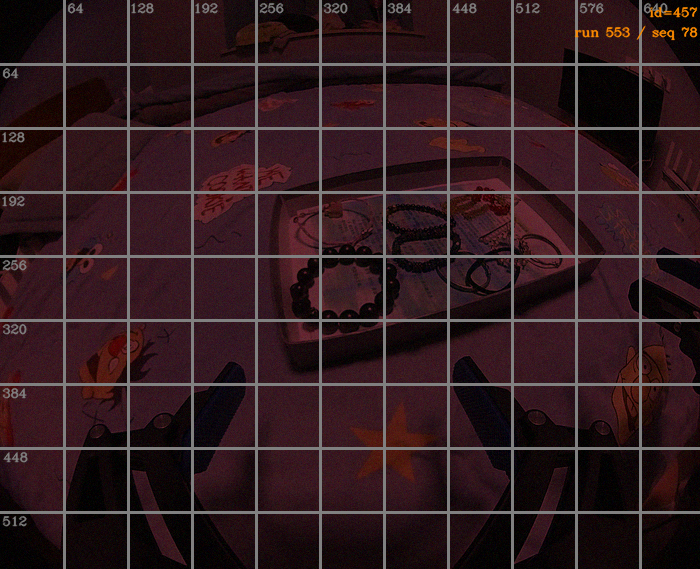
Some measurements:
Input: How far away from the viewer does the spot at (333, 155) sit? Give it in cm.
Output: 38.4
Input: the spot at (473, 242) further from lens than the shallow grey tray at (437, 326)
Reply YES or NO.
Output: YES
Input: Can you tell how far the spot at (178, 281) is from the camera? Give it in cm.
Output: 24.1
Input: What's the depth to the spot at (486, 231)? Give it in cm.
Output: 24.5
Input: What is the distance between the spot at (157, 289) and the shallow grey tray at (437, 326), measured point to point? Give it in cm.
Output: 27.3
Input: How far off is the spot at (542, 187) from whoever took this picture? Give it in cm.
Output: 23.8
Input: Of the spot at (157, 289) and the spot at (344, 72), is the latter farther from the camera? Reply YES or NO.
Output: YES
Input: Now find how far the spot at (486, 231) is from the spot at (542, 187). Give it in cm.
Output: 10.4
